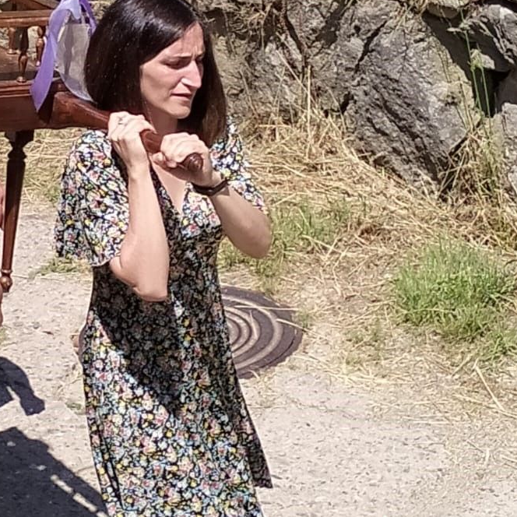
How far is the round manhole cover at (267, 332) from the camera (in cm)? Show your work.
Endpoints: (247, 289), (247, 378)
Physical size ~ 33.5 cm
Apparent size = 378 - 289 = 89 px
Focal length ~ 1480 px
Distance from the camera = focal length * physical size / apparent size = 1480 * 33.5 / 89 = 557.1 cm
